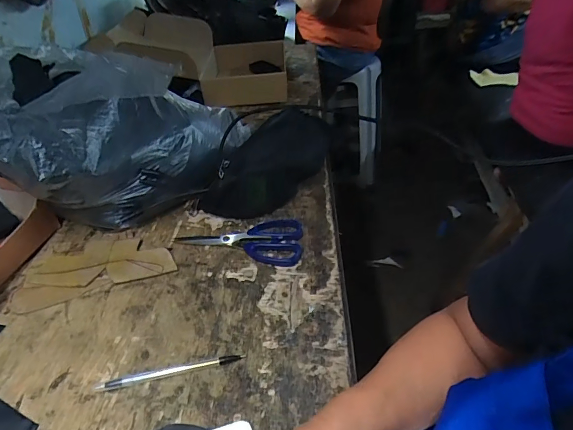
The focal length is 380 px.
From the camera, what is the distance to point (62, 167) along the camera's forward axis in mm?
450

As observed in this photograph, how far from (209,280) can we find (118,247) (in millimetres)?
152

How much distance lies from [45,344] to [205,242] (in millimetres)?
233

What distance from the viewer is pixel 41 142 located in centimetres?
43.4

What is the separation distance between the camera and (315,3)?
146.1 centimetres

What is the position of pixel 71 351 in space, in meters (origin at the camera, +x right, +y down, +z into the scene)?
(-0.245, 0.155, 0.416)

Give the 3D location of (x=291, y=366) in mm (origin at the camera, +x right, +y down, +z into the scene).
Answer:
(4, 161, 401)

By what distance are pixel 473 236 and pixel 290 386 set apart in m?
1.43

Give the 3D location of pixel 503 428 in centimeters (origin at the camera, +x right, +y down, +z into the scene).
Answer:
(11.5, 11.4, 20.9)

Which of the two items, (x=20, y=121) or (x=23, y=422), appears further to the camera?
(x=20, y=121)

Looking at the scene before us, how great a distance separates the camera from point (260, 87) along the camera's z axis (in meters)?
0.92

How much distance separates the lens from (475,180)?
1.81 meters

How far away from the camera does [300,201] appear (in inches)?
24.61

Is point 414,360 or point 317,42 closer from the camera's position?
point 414,360

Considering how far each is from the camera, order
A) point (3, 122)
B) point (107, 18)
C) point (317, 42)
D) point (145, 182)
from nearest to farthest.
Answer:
point (3, 122)
point (145, 182)
point (107, 18)
point (317, 42)

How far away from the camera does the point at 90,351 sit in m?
0.42

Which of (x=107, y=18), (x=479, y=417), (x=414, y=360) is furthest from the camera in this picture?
(x=107, y=18)

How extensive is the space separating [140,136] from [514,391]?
1.680ft

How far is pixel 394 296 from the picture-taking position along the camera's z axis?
134.9 centimetres

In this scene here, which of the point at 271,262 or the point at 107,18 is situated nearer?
the point at 271,262

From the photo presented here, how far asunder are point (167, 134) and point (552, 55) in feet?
3.29

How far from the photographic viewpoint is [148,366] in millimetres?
399

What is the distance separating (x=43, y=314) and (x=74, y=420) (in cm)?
15.5
